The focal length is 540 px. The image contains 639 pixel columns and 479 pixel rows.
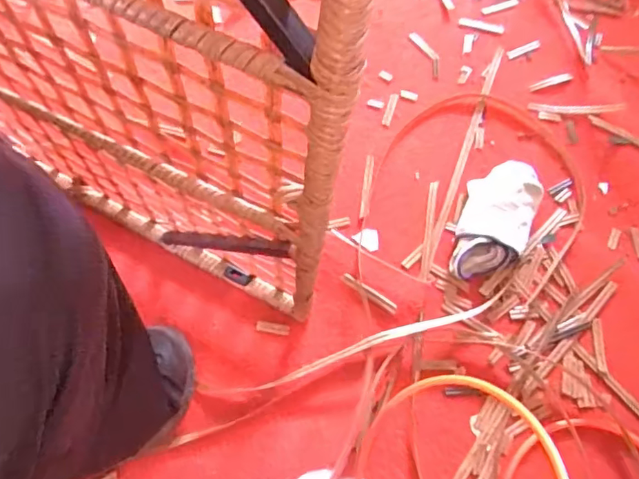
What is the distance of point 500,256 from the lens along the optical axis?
674 millimetres

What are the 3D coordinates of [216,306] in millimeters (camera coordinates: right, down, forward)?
(-126, 82, 655)

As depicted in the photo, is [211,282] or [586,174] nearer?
[211,282]

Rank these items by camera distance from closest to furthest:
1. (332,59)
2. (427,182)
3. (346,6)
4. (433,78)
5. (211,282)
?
(346,6)
(332,59)
(211,282)
(427,182)
(433,78)

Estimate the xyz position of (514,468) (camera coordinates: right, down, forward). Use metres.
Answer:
(0.220, 0.258, 0.604)

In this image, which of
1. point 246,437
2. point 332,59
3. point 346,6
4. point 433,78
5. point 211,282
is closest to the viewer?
point 346,6

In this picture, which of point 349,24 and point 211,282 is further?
point 211,282

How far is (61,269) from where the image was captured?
22.1 centimetres

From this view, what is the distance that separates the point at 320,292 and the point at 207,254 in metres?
0.149

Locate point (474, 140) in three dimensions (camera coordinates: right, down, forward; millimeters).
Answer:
(225, -143, 775)

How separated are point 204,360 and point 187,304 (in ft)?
0.238

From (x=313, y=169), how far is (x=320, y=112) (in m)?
0.057

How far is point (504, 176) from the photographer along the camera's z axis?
0.710 m

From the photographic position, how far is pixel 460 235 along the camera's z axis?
688mm

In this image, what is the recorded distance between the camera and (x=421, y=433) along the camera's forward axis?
24.20 inches

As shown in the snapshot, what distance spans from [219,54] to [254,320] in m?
0.436

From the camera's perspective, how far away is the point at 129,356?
447 mm

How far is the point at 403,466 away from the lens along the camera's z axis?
60.1cm

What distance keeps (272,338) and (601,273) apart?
430mm

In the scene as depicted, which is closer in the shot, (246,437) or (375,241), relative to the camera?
(246,437)

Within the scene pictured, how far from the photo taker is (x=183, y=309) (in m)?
0.657

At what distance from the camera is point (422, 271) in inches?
26.88

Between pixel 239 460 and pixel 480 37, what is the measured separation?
70.8 centimetres
